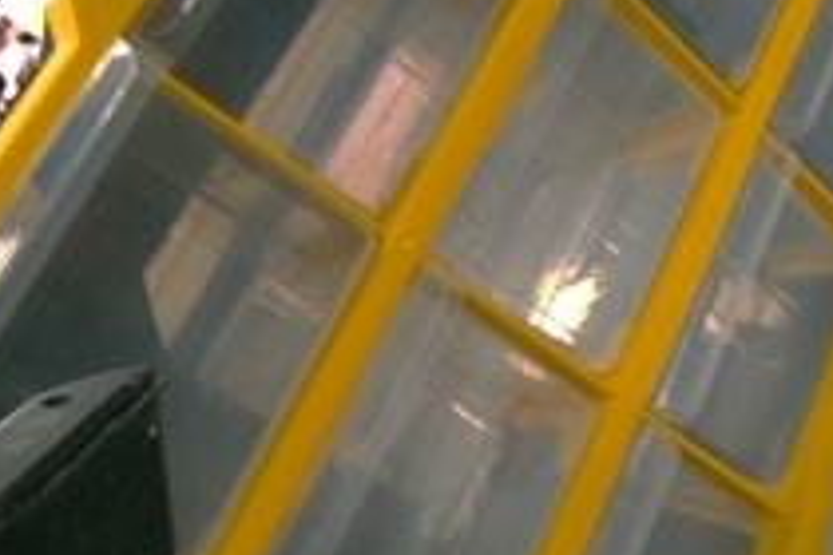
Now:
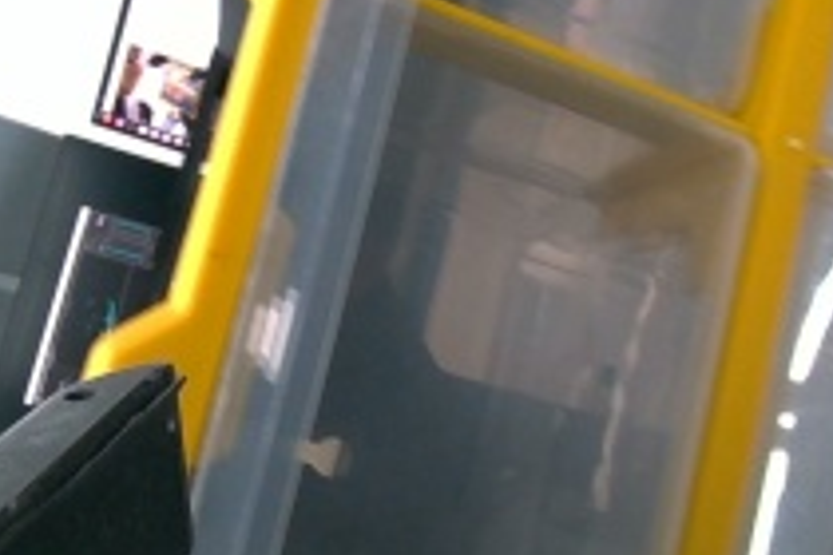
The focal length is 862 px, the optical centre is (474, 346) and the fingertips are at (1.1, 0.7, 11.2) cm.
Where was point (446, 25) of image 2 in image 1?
[183, 102]
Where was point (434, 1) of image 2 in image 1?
[178, 85]
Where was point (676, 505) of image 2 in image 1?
[251, 464]
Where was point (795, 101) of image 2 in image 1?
[417, 220]
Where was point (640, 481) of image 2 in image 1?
[235, 447]
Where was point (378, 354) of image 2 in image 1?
[73, 292]
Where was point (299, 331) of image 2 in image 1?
[18, 259]
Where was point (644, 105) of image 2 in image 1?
[311, 191]
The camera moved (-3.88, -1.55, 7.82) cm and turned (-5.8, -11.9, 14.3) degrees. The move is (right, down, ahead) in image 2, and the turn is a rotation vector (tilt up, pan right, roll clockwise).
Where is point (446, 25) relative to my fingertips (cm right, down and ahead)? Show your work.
Match in image 1: (183, 102)
Lens distortion: small
Corrected for the turn = (183, 102) rotated by (5.8, 11.9, -14.3) degrees = (305, 78)
Disparity in x = 305 − 446 = -141 px
Pixels from centre = 305 − 474 = -169 px
Depth = (focal length × move right − pixels from centre × move ahead) ÷ disparity = (862 × (-3.88) − (-169) × 7.82) ÷ (-141) = (-3344.56 − (-1321.58)) ÷ (-141) = -2022.98 ÷ (-141) = 14.3 cm
Right of the camera = (x − centre x) × depth ÷ focal length = (446 − 474) × 14.3 ÷ 862 = -0.5 cm
Down from the camera = (y − centre y) × depth ÷ focal length = (25 − 346) × 14.3 ÷ 862 = -5.3 cm
From the fingertips = (right, down, depth) − fingertips = (-0.5, -5.3, 14.3) − (1.1, 0.7, 11.2) = (-1.6, -6.0, 3.1) cm
Between the fingers? no
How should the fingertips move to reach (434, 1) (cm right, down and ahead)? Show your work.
Match in image 1: (178, 85)
Lens distortion: small
Corrected for the turn = (178, 85) rotated by (5.8, 11.9, -14.3) degrees = (296, 63)
Disparity in x = 296 − 434 = -138 px
Pixels from centre = 296 − 474 = -178 px
Depth = (focal length × move right − pixels from centre × move ahead) ÷ disparity = (862 × (-3.88) − (-178) × 7.82) ÷ (-138) = (-3344.56 − (-1391.96)) ÷ (-138) = -1952.6 ÷ (-138) = 14.1 cm
Right of the camera = (x − centre x) × depth ÷ focal length = (434 − 474) × 14.1 ÷ 862 = -0.7 cm
Down from the camera = (y − centre y) × depth ÷ focal length = (1 − 346) × 14.1 ÷ 862 = -5.6 cm
From the fingertips = (right, down, depth) − fingertips = (-0.7, -5.6, 14.1) − (1.1, 0.7, 11.2) = (-1.8, -6.3, 2.9) cm
Between the fingers? no
